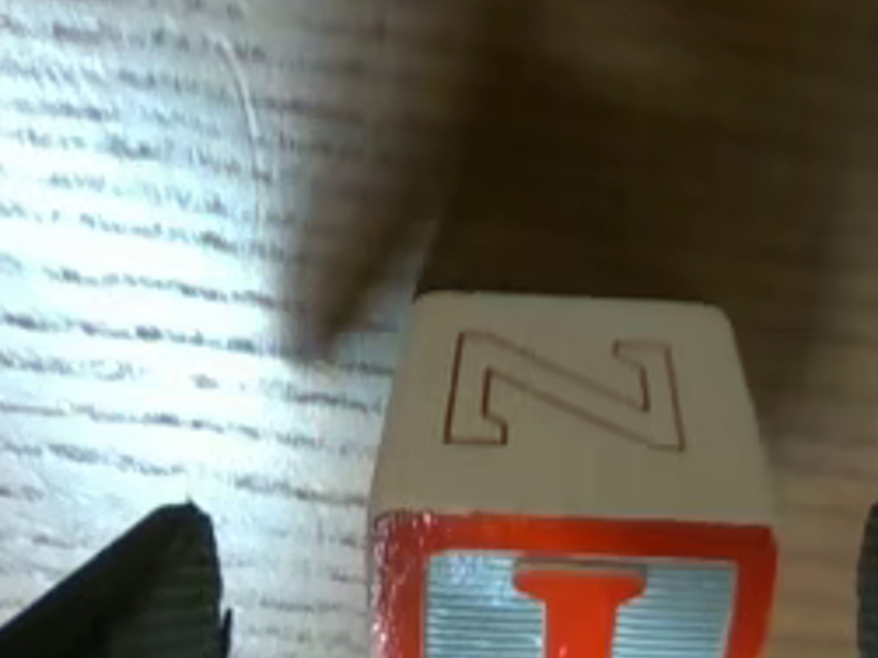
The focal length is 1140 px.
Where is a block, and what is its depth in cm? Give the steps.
Position in the image: (571, 481)
Edges: (372, 547), (774, 547)
Apparent span = 774 - 372 = 402 px
Real span ≈ 2.8 cm
Distance = focal length * real span / apparent span = 1140 * 2.8 / 402 = 7.9 cm
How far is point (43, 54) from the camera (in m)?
0.098
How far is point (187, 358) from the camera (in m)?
0.111
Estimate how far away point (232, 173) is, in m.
0.103
